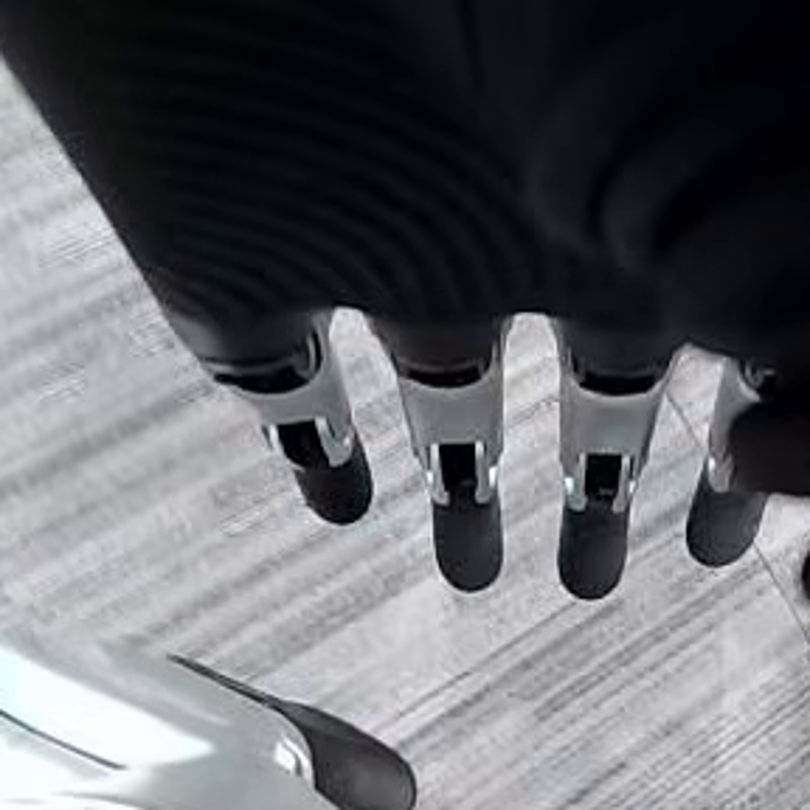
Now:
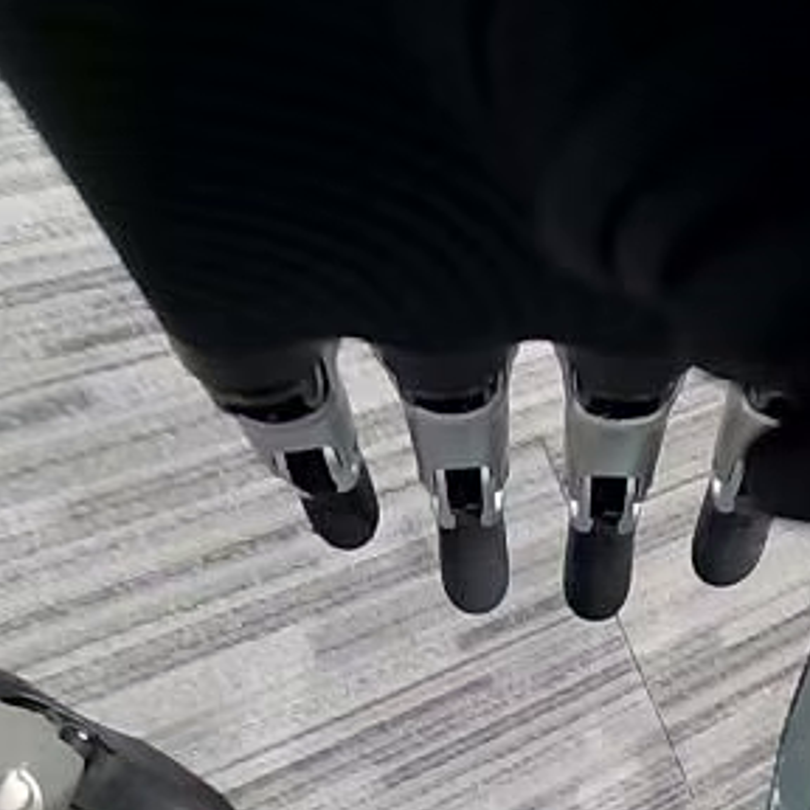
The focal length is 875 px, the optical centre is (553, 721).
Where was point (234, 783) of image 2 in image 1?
[400, 735]
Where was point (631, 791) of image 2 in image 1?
[774, 693]
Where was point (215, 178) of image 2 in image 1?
on the gripper
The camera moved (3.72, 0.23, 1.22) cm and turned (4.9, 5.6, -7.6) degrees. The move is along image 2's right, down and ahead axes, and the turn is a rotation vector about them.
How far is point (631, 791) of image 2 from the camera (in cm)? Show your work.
Same point in image 1: (774, 693)
Lens distortion: small
Corrected for the turn = (774, 693) rotated by (-4.9, -5.6, 7.6) degrees = (682, 791)
Disparity in x = 682 - 631 = 51 px
Pixels from centre = 682 - 553 = 129 px
Depth = (focal length × move right - pixels from centre × move ahead) / disparity = (875 × 3.72 - 129 × 1.22) / 51 = (3255 - 157.38) / 51 = 3097.62 / 51 = 60.7 cm
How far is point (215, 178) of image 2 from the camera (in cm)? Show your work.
Same point in image 1: it moves with the camera, so can't triangulate
Depth by eye ≈ 6.9 cm
